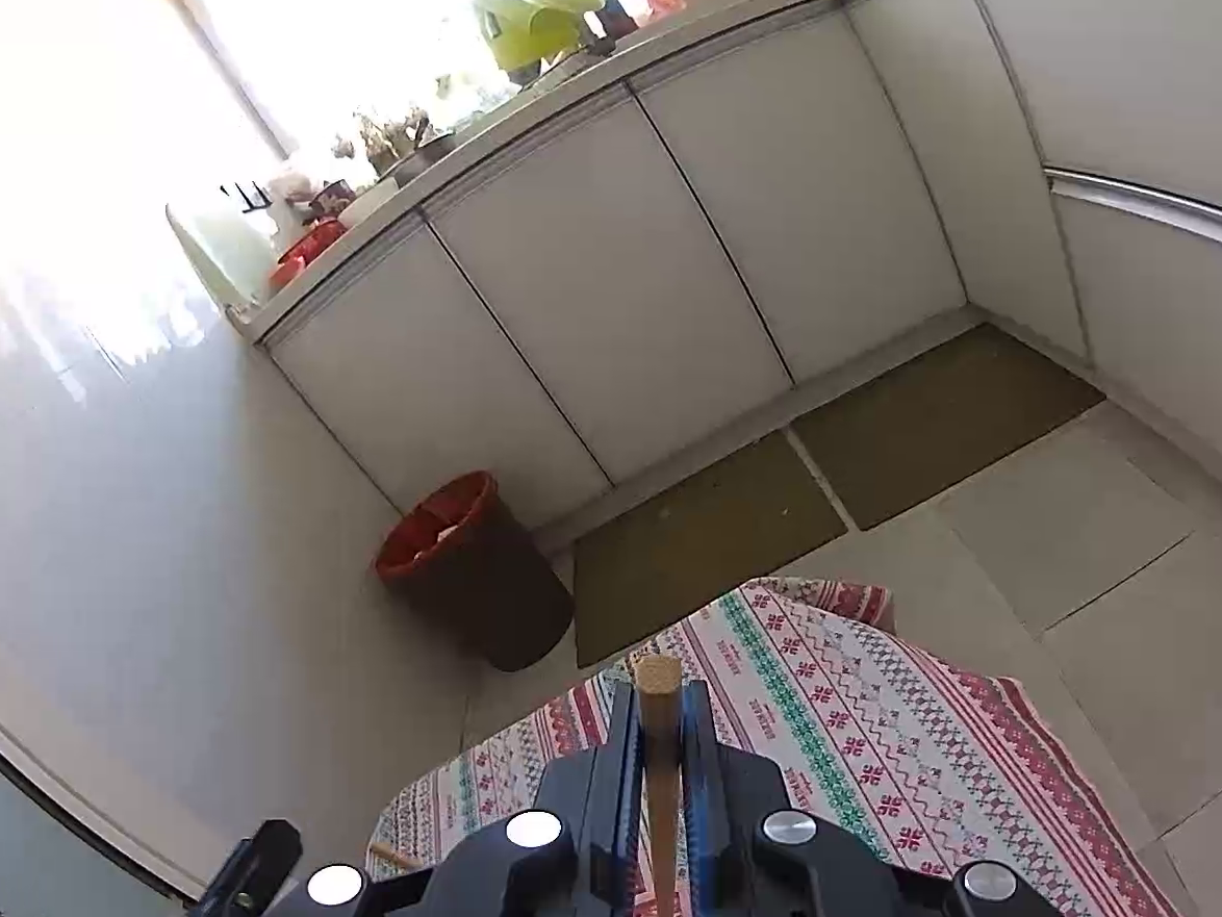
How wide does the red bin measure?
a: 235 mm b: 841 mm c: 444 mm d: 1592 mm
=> a
